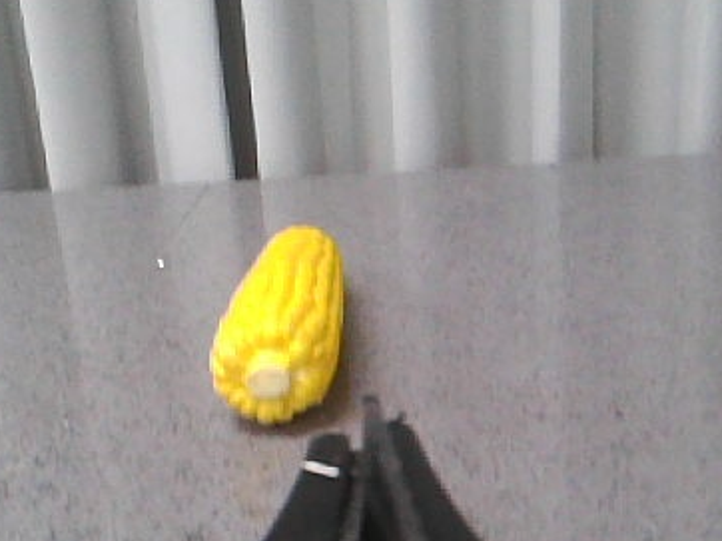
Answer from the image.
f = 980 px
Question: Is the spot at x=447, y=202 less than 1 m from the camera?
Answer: Yes.

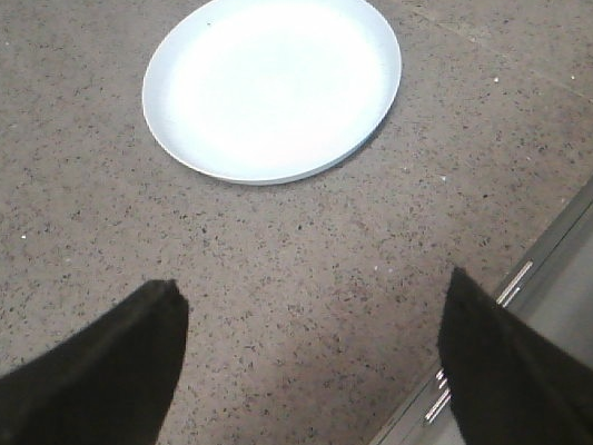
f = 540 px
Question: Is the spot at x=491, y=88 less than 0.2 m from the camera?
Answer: No.

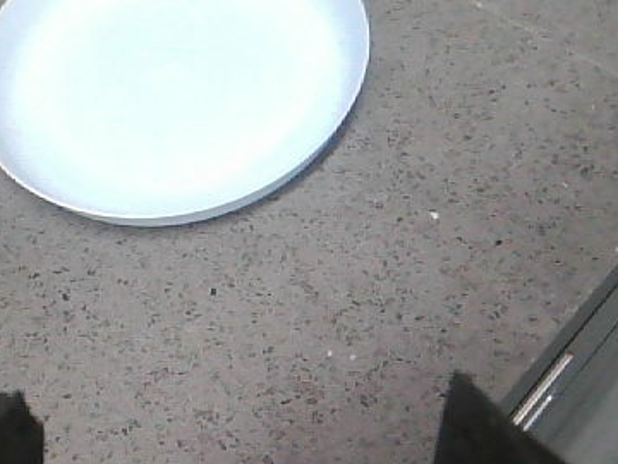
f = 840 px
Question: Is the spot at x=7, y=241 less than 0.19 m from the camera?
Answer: No.

